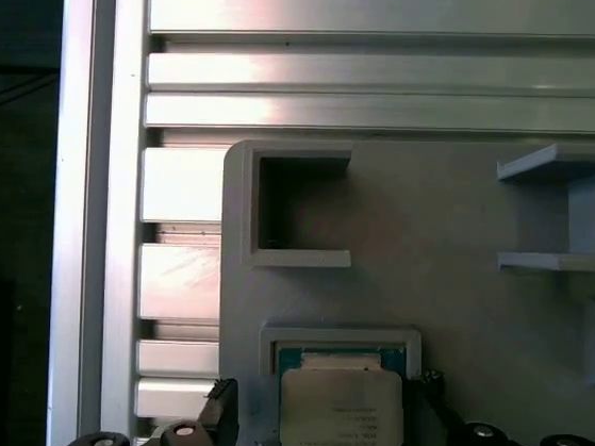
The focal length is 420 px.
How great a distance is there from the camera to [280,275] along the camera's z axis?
16.5cm

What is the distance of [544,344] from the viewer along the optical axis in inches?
6.28

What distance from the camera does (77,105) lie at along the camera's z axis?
176 millimetres

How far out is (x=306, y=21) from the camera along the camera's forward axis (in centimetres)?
17.6

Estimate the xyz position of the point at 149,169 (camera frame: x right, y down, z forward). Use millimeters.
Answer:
(-62, -22, 176)

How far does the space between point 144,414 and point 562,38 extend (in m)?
0.231

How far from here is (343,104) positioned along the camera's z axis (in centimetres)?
17.4

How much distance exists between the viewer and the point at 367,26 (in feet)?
0.572

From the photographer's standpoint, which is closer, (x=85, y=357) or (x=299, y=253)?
(x=299, y=253)

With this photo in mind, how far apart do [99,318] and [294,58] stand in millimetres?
136

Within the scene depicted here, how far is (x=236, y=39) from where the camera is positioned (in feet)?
0.583

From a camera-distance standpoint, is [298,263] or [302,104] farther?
[302,104]

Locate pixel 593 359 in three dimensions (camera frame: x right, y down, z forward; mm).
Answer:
(111, 51, 156)

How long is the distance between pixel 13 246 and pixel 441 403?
1.185 meters

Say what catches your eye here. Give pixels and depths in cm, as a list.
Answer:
- cpu [342, 427]: 14.6 cm

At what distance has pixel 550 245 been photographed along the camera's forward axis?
161 millimetres

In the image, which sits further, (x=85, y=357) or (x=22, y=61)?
(x=22, y=61)

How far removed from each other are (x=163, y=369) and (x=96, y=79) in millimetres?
125
